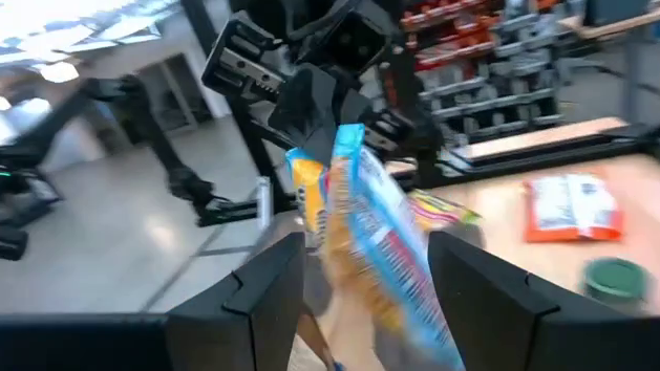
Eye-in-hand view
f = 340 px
### Tell me if the spot at pixel column 353, row 129 is beyond 0.09 metres from the camera. Reply YES or NO.
YES

### Is distance camera to the spot at pixel column 220, row 220 smaller than 0.7 metres? Reply YES or NO.
NO

### How far away from the viewer does the spot at pixel column 482, row 43 sit?
around 1.99 metres

### Distance from the spot at pixel column 80, row 305 to the spot at pixel column 482, row 43?
around 3.35 metres

### What is the distance between the camera and the spot at pixel column 592, row 197?
around 0.47 metres

### Along the viewing direction, how far away is the spot at pixel column 80, row 305?
around 2.56 metres

### What distance is there between the spot at pixel column 517, row 92 and the spot at pixel column 75, row 65?
around 5.40 metres

